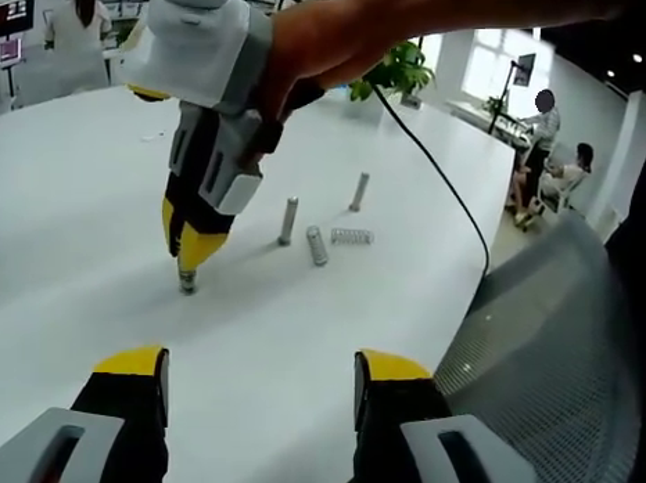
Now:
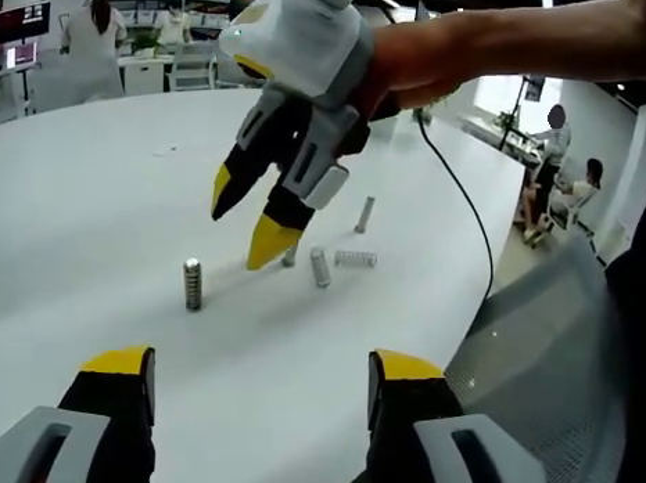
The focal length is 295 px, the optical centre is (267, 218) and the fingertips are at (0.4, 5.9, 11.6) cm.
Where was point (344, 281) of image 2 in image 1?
[342, 259]
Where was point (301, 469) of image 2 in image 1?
[301, 459]
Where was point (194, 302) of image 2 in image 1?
[188, 285]
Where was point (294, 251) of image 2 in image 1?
[289, 231]
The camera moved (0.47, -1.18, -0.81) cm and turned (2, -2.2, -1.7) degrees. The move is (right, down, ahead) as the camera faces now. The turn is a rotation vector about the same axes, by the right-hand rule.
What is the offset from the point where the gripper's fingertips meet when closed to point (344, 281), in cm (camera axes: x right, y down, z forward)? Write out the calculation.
In image 1: (342, 259)
Lens distortion: small
Without the rotation = (342, 259) rotated by (-2, 2.2, 1.7) degrees = (353, 272)
Parallax in x = 353 − 344 = 9 px, too small to triangulate
Depth by eye ≈ 32.8 cm
Right of the camera ≈ 9.0 cm
Down from the camera ≈ 7.3 cm
From the fingertips = (right, down, depth) − fingertips = (9.0, 7.3, 32.8) − (0.4, 5.9, 11.6) = (8.6, 1.4, 21.2) cm
Between the fingers? no
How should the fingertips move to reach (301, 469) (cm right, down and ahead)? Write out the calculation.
In image 1: (301, 459)
Lens distortion: too large to triangulate
Depth by eye ≈ 15.4 cm
Right of the camera ≈ 2.5 cm
Down from the camera ≈ 18.2 cm
From the fingertips = (right, down, depth) − fingertips = (2.5, 18.2, 15.4) − (0.4, 5.9, 11.6) = (2.1, 12.3, 3.8) cm
Between the fingers? no
